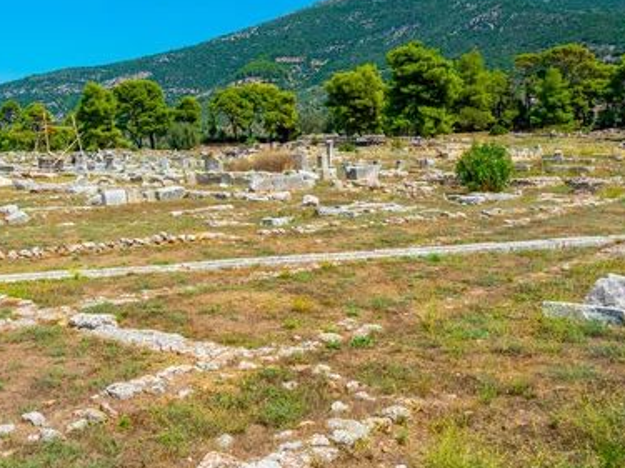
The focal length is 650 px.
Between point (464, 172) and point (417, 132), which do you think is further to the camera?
point (417, 132)

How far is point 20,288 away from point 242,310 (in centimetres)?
406

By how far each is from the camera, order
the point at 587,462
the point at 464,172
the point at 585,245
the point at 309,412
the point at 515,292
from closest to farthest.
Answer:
1. the point at 587,462
2. the point at 309,412
3. the point at 515,292
4. the point at 585,245
5. the point at 464,172

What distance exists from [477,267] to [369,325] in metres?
4.60

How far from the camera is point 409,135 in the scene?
63435mm

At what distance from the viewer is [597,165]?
37186mm

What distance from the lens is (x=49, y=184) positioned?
101 feet

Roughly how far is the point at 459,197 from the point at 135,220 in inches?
477

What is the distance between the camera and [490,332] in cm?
860

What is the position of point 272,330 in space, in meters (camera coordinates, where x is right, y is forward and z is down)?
(-0.54, 8.74, 1.28)

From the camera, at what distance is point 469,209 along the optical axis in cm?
2234

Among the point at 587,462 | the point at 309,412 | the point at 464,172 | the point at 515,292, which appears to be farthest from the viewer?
the point at 464,172

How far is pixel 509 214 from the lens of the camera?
2066cm

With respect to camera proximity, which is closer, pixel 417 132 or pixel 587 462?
pixel 587 462

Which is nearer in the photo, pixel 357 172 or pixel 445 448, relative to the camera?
pixel 445 448

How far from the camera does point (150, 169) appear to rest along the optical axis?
4016 centimetres

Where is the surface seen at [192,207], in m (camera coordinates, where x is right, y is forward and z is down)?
(-4.20, 22.50, -0.93)

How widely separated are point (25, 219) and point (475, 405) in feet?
54.3

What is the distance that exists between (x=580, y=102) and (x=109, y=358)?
68.8 metres

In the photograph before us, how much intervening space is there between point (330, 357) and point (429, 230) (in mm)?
10465

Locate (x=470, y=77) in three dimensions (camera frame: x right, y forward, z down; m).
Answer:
(16.42, 69.62, -16.44)

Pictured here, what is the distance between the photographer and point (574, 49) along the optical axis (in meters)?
69.5

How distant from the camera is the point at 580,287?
11.0 metres
